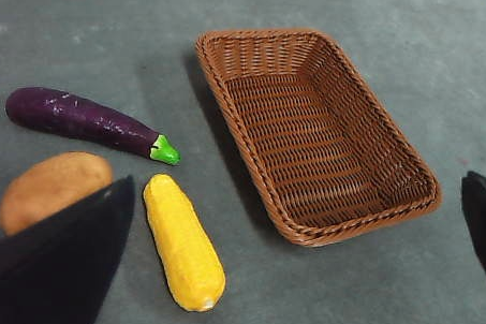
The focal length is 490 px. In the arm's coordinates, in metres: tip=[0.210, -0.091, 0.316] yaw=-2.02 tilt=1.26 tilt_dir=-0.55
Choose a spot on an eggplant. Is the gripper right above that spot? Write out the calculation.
Eggplant: pixel (84, 119)
Where the gripper would land: below the image
Error right in the image ≈ -0.138 m
Error up in the image ≈ 0.265 m
Image right, in the arm's axes = (cos(yaw), sin(yaw)) = (cos(-2.02), sin(-2.02)) = (-0.434, -0.901)
Image up, in the arm's axes = (-sin(yaw), cos(yaw)) = (0.901, -0.434)
Move = error right × image right + error up × image up = -0.138 × (-0.434, -0.901) + 0.265 × (0.901, -0.434) = (0.299, 0.009) m
Goal = tip + move = (0.210, -0.091) + (0.299, 0.009) = (0.509, -0.082) m
Distance to move = √(0.299² + 0.009²) = 0.299 m
Lined up (within 0.02 m)? 0.299 ≥ 0.02, so no
